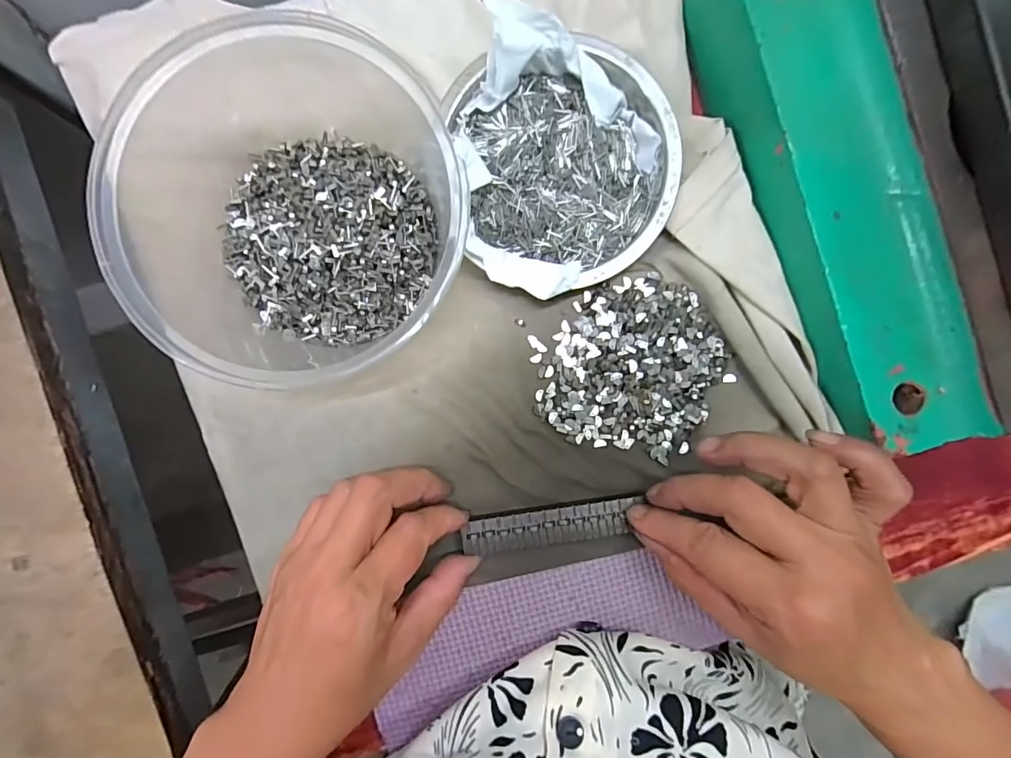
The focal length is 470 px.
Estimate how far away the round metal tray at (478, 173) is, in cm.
23.7
